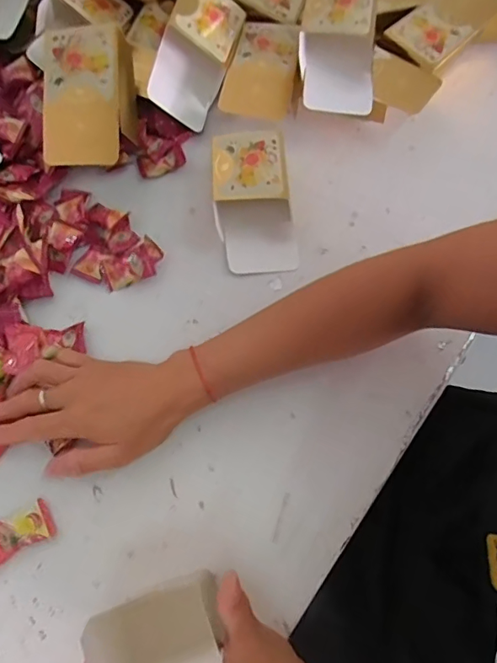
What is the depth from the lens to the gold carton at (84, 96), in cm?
46.8
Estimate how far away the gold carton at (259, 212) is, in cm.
48.0
